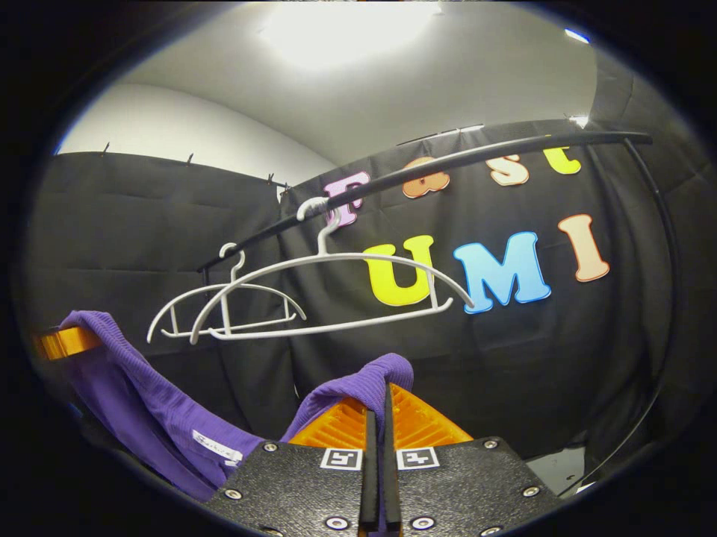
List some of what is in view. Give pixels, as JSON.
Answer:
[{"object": "cloth", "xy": [154, 403]}]

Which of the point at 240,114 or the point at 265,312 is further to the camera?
the point at 240,114

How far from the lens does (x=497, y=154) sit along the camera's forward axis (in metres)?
0.192

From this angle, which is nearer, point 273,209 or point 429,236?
point 429,236

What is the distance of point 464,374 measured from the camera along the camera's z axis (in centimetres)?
74.5

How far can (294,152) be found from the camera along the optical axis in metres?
2.563

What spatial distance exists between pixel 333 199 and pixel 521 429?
3.656 ft

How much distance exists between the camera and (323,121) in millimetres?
2188

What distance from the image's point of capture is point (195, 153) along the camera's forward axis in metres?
1.599

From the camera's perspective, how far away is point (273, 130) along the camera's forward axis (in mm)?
2278

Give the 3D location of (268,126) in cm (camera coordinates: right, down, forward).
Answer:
(-109.2, -187.5, 219.4)

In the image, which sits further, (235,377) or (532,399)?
(235,377)

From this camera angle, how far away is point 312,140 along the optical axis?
100.20 inches

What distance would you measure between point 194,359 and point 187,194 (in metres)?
0.873

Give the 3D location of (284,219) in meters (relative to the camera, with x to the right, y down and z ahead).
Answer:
(-0.111, -0.083, 0.341)

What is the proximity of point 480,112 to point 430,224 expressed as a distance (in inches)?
88.31

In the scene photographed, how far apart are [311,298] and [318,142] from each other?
2467 mm

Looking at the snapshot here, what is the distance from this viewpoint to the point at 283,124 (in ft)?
7.059
